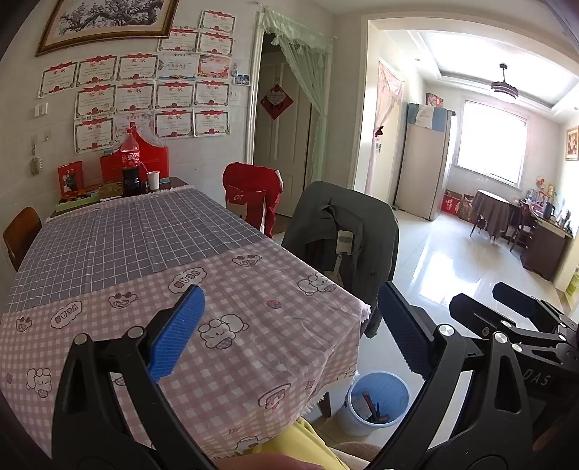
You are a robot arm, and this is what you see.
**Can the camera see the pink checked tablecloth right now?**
Yes

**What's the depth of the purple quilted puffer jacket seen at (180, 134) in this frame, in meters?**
No purple quilted puffer jacket in view, so I can't say.

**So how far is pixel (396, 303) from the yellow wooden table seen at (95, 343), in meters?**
This image doesn't seem to have a yellow wooden table in it.

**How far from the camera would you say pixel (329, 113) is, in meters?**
2.110 m

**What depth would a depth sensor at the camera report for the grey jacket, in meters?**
0.781 m

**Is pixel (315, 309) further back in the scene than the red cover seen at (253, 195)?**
No

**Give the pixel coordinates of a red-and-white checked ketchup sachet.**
The camera can't see the red-and-white checked ketchup sachet from here.

